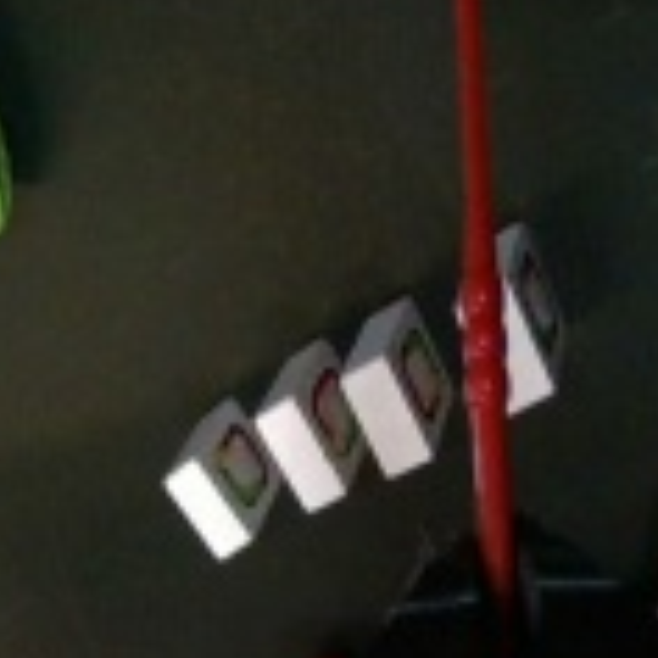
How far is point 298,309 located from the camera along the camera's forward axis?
35.9cm

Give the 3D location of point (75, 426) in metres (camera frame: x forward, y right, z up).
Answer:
(0.426, -0.116, -0.035)

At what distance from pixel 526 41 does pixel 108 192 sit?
0.571 feet

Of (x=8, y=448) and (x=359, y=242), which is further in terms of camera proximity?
(x=8, y=448)

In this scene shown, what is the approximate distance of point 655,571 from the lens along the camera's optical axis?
34.4 cm

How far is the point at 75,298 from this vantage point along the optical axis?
39.7 cm

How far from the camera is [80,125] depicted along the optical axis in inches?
14.33

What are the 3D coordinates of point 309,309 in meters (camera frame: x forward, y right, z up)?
(0.356, -0.007, 0.005)

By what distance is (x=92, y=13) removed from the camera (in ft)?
1.130

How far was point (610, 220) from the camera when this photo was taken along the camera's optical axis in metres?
0.299

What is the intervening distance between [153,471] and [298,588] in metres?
0.078

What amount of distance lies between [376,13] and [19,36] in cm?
14.2

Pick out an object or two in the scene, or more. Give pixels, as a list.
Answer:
- thin dark handle (482, 342)

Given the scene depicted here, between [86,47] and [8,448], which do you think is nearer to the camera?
[86,47]

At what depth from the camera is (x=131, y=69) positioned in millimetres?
346

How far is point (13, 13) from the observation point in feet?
1.170

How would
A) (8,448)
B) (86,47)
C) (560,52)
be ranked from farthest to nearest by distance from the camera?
(8,448), (86,47), (560,52)

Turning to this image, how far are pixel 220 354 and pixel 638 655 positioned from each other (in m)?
0.302
